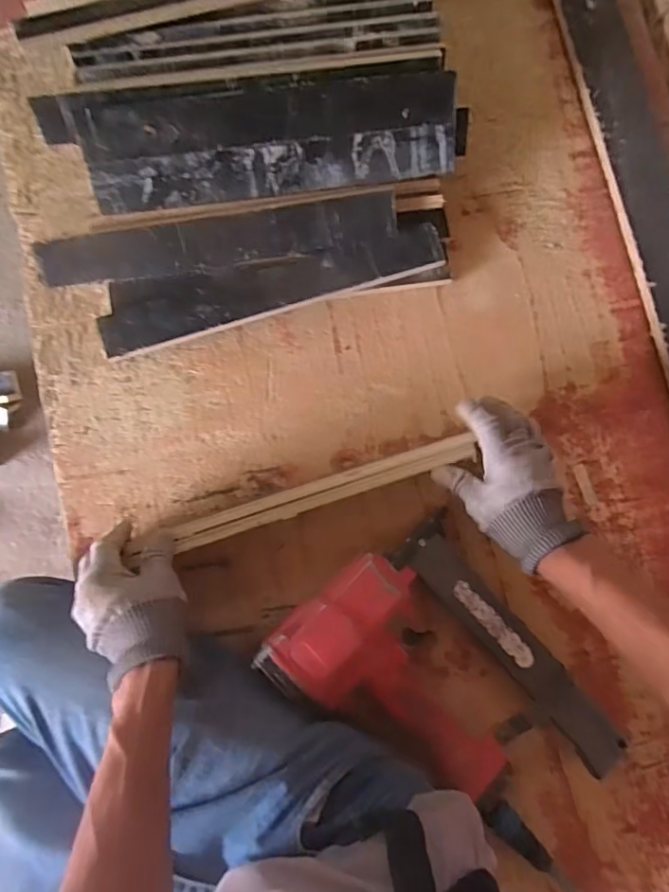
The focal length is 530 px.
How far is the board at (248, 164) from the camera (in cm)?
54.9
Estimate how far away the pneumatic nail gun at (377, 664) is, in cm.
51.7
